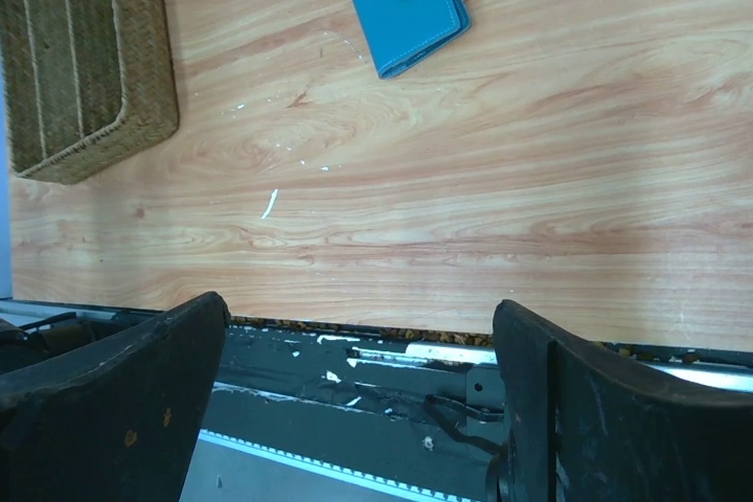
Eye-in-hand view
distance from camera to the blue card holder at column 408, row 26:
33.4 centimetres.
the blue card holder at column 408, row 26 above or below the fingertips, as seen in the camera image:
Above.
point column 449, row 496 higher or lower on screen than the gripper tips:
Lower.
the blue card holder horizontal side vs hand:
Right.
